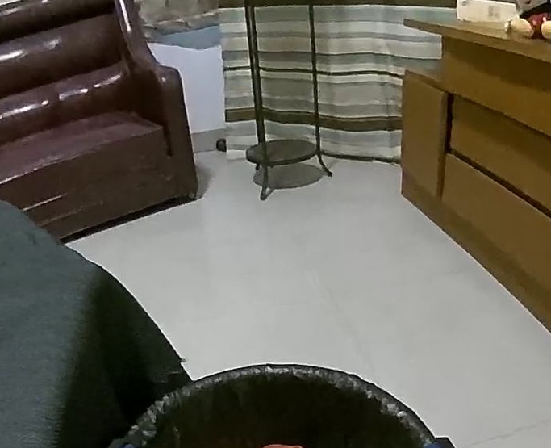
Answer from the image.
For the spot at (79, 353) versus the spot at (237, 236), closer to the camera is the spot at (79, 353).
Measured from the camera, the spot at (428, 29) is 48 inches away.
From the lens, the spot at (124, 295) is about 14 inches away.
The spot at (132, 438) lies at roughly 12 inches from the camera.
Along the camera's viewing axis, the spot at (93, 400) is 11 inches out.
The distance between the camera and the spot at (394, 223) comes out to 61 inches.
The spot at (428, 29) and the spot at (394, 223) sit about 25 inches from each other.
